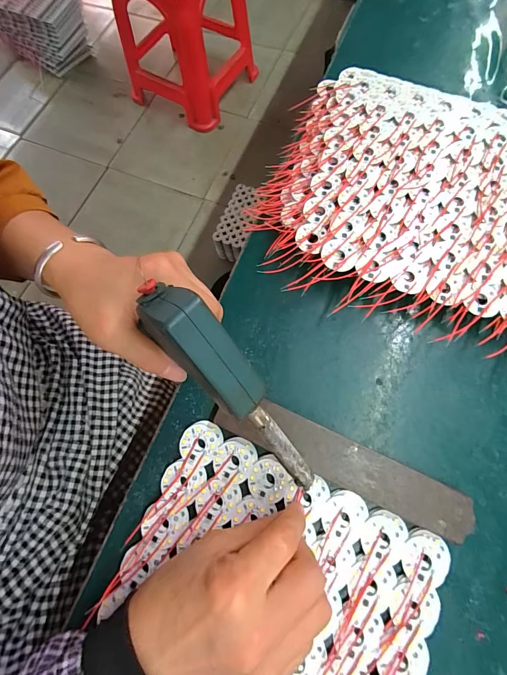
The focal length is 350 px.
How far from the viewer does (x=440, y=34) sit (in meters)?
0.398

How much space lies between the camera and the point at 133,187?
111.0 cm

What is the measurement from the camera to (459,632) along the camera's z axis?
0.280 m

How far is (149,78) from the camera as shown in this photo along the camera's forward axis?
1021 millimetres

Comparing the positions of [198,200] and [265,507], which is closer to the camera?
[265,507]

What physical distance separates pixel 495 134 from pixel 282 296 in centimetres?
27.3

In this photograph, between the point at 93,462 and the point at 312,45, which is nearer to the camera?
the point at 93,462

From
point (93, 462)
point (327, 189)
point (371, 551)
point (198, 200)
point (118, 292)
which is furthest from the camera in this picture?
point (198, 200)

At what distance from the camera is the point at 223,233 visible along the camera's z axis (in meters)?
0.963

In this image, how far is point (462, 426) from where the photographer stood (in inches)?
12.14

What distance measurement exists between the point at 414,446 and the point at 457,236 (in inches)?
7.38

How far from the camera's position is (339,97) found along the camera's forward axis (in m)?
0.350

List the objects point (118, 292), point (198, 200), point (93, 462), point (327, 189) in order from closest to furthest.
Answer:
point (118, 292) < point (327, 189) < point (93, 462) < point (198, 200)

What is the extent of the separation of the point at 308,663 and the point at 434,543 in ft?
0.392

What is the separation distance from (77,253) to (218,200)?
0.916 meters

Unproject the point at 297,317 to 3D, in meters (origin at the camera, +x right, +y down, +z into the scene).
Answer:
(0.041, -0.022, 0.326)

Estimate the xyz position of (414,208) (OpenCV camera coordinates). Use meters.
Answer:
(0.149, -0.123, 0.314)

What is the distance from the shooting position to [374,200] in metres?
0.314

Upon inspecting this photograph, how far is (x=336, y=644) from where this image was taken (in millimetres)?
273

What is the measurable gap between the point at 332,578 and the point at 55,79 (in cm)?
165.1

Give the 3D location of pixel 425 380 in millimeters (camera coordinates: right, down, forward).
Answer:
(148, 34, 314)

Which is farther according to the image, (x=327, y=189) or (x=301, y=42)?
(x=301, y=42)

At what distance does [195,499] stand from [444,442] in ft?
0.679
